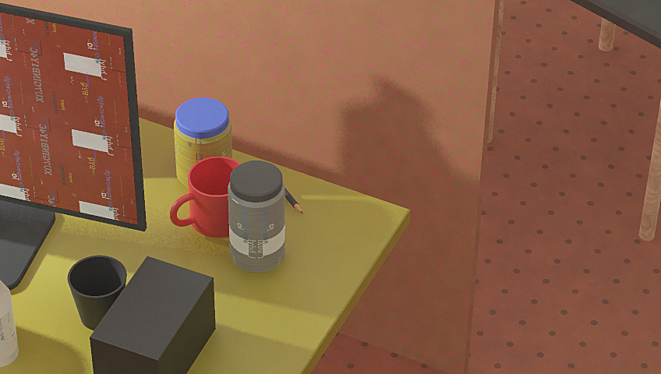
The estimated depth of the jar at x=200, y=133 from the camera is 9 feet.
The range from the camera to the mug at x=207, y=197 is 9 feet.
From where the picture was taken, the cup at x=96, y=287 is about 9 feet away.
The camera sees the box at x=156, y=322 at a depth of 8 feet.
The distance between the camera and the spot at pixel x=138, y=366 comes out to 8 feet.
Measured in 3D, the distance from the box at x=156, y=322 to the jar at x=200, y=133 is 1 foot.
Of the two, the spot at pixel x=242, y=316 and the spot at pixel x=255, y=65, the farther is the spot at pixel x=255, y=65.
A string stretched from the mug at x=207, y=197 to the spot at pixel x=138, y=366 would measure 1 foot.
